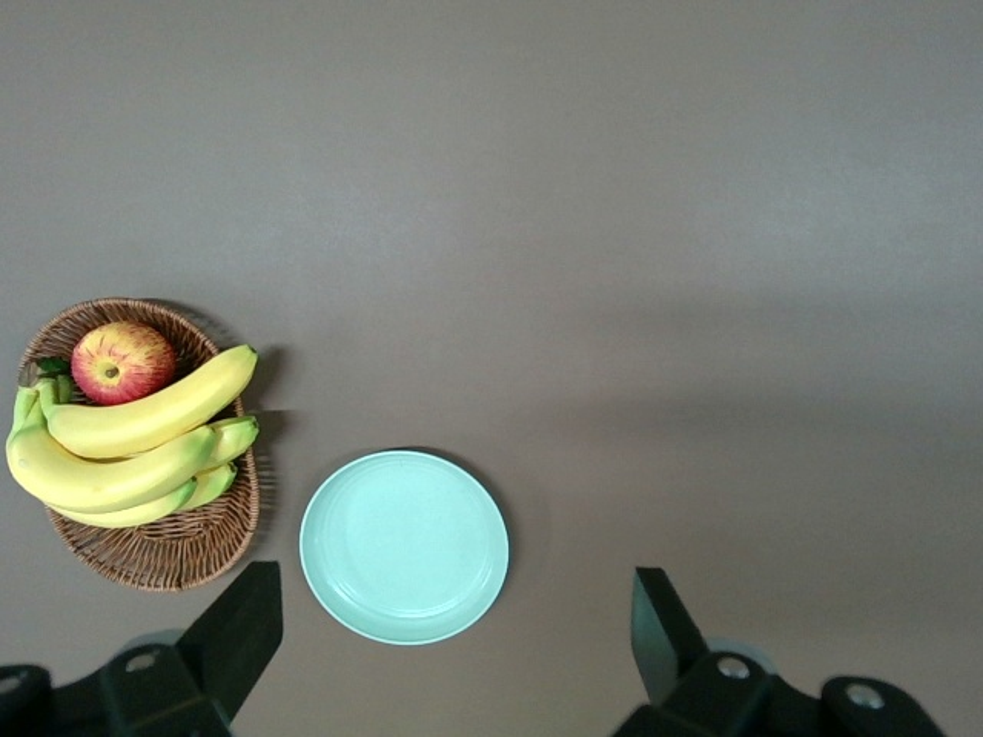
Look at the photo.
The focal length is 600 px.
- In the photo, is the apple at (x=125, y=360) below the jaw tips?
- No
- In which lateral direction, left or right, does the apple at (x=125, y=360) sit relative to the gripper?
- Left
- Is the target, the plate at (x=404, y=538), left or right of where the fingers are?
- Left
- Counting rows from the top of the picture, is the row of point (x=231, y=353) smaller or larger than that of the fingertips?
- Smaller
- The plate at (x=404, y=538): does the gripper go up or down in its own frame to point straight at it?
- Down
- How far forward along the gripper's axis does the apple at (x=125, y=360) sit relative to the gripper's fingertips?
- 32.7 centimeters
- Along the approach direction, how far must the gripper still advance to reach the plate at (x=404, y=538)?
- 40.9 centimeters
